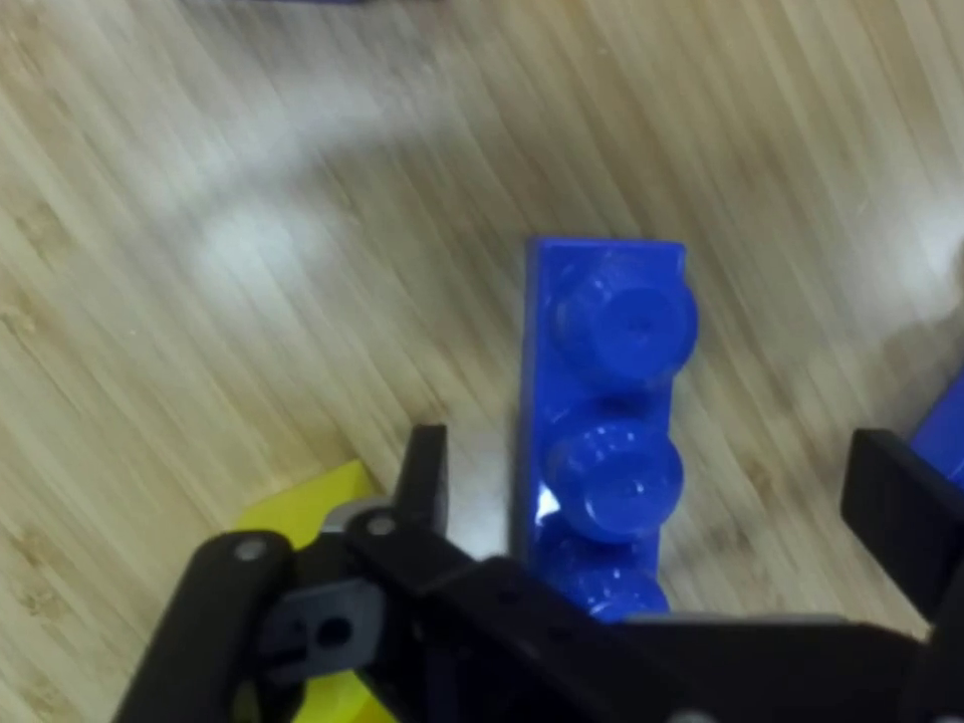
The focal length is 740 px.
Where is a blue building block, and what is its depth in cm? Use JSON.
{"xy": [611, 312], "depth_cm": 13.5}
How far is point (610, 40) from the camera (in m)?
0.159
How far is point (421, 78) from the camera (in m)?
0.156
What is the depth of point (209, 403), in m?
0.163
